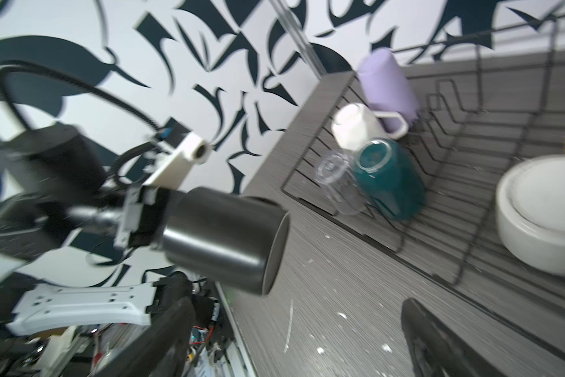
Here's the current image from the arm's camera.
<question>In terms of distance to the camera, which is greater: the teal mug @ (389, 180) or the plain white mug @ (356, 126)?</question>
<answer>The plain white mug.</answer>
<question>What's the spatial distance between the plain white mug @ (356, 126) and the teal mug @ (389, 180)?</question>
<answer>11.1 cm.</answer>
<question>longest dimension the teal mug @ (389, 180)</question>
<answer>12.4 cm.</answer>
